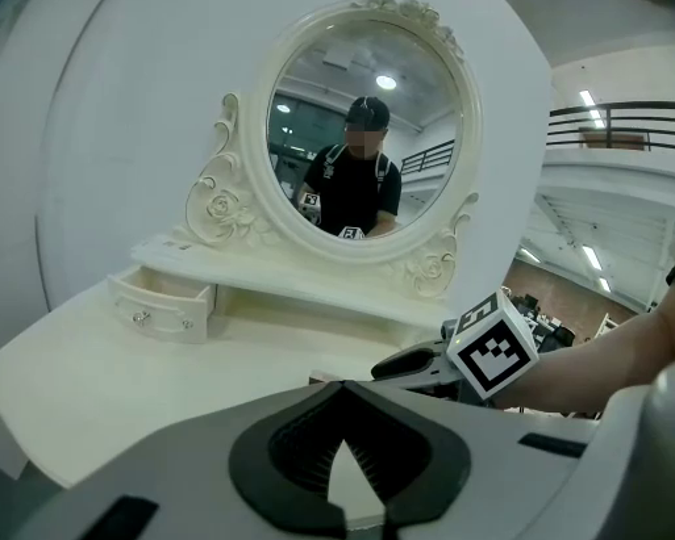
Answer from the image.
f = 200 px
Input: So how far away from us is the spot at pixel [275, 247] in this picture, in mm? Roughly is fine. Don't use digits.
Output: Four hundred nineteen millimetres.
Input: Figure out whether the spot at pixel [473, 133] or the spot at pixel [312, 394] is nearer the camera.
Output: The spot at pixel [312, 394].
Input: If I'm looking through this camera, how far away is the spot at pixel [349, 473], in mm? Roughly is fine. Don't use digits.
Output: One hundred forty-seven millimetres.
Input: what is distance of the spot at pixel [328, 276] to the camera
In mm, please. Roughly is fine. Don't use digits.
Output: Four hundred fifty-one millimetres.
